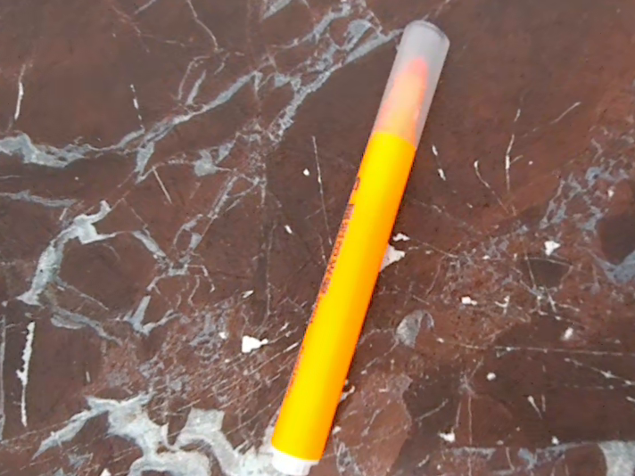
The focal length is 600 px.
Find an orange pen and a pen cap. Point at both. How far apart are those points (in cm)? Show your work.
Orange pen: at (368, 220), depth ≈ 18.1 cm
Pen cap: at (422, 49), depth ≈ 19.0 cm
Offset in the image plane ≈ 5.3 cm
Depth offset = 19.0 - 18.1 = 0.9 cm
Total distance = √(offset in the image plane² + depth offset²) = √(5.3² + 0.9²) = 5.4 cm
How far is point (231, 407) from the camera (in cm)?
19.1
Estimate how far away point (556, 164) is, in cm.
18.9
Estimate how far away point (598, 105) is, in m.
0.19
